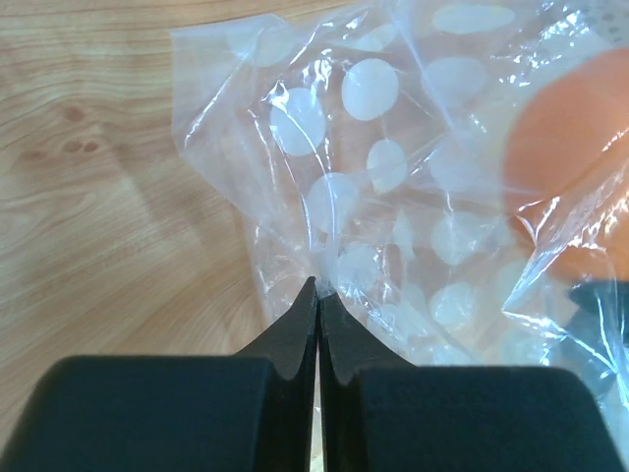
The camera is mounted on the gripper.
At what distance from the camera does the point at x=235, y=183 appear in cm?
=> Approximately 17 centimetres
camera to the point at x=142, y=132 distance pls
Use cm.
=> Approximately 14 centimetres
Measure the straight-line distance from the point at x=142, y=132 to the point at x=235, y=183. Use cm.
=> Approximately 4 centimetres
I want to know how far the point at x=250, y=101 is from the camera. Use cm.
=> Approximately 17 centimetres
